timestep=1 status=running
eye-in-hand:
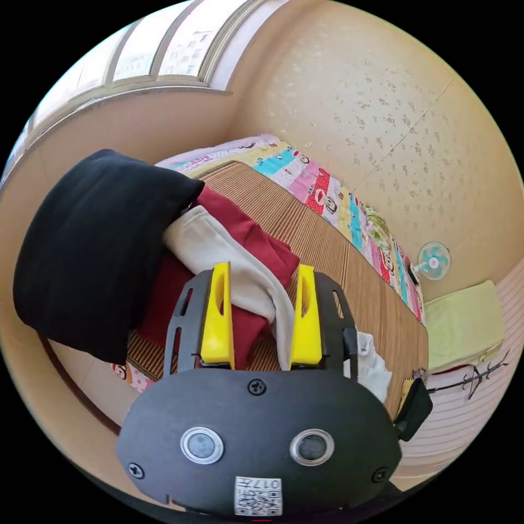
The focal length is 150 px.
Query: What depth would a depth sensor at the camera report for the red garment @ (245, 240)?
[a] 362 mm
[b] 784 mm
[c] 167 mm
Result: a
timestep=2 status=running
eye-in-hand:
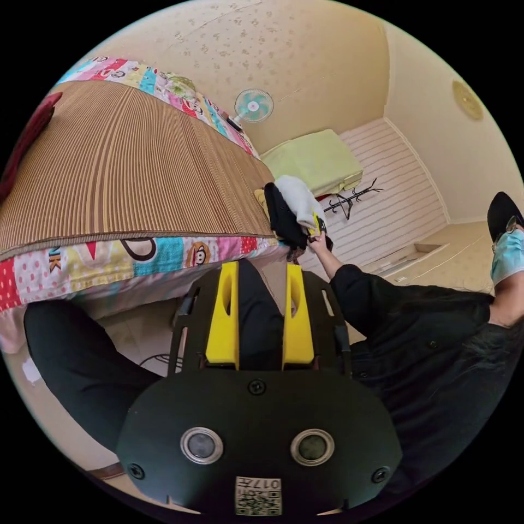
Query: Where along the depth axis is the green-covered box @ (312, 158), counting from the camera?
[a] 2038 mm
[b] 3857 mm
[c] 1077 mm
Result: a
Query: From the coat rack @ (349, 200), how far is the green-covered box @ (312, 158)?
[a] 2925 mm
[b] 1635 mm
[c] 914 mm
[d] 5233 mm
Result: c
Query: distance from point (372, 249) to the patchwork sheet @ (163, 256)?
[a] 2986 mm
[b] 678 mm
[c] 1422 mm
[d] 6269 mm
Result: a
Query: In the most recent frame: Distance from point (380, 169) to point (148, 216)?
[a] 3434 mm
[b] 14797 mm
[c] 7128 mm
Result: a
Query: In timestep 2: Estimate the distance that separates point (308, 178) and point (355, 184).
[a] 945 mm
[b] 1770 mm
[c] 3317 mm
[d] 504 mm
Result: a
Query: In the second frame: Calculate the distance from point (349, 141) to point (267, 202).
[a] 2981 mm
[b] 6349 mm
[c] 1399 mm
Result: a
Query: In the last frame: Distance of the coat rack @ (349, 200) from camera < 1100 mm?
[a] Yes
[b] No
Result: b
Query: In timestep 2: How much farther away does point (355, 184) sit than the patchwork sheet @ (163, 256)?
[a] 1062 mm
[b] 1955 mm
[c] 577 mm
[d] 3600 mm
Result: b
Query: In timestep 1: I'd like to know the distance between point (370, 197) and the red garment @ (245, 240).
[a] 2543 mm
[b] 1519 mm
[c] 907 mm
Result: b
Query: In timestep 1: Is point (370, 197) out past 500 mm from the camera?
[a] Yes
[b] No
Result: a
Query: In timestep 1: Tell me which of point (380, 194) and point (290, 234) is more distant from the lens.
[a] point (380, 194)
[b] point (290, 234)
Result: a
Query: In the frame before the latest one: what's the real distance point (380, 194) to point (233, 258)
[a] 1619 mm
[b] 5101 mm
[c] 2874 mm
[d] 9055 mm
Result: a
